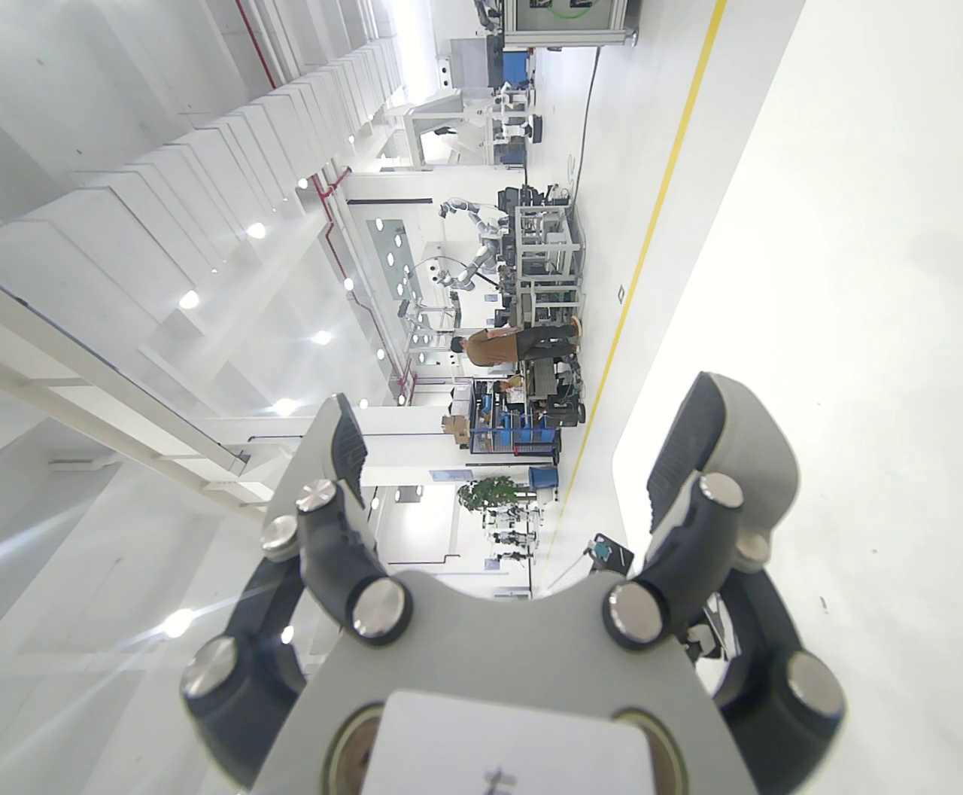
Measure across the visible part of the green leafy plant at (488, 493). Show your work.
Real size ≈ 108.6 cm
Opposite edges: (459, 500), (516, 487)
Size in pixels = √((516 − 459)² + (500 − 487)²) = 58 px
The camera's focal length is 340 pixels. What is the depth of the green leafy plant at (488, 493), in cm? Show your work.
Distance from the camera = focal length × real size / size in pixels = 340 × 108.6 / 58 = 636.6 cm
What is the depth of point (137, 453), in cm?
324.6
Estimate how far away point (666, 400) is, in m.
0.554
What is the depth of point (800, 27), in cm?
29.5
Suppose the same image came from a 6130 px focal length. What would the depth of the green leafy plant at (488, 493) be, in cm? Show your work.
Distance from the camera = focal length × real size / size in pixels = 6130 × 108.6 / 58 = 11477.9 cm
